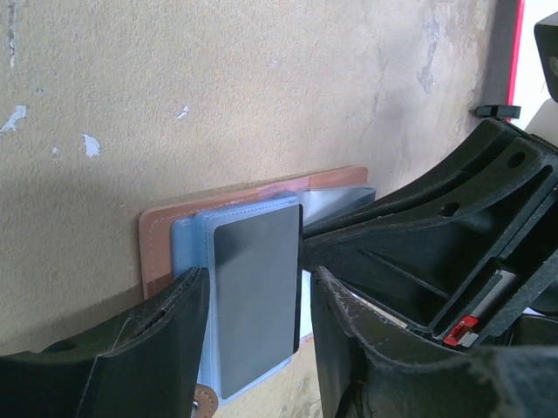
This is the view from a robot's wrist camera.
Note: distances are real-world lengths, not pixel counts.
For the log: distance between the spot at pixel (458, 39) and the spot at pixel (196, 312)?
The distance is about 0.346m.
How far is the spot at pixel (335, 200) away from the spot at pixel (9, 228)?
approx 0.162m
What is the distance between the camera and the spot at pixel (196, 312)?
Roughly 0.120m from the viewpoint.
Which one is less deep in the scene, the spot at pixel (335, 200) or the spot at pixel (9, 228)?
The spot at pixel (9, 228) sits closer.
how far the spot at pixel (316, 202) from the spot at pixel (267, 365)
Somewhere around 0.090m.
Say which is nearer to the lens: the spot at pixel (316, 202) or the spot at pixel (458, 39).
I'd say the spot at pixel (316, 202).
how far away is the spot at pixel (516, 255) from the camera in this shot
Around 0.170m.
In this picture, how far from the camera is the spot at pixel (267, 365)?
The camera is 0.188m from the spot at pixel (267, 365).
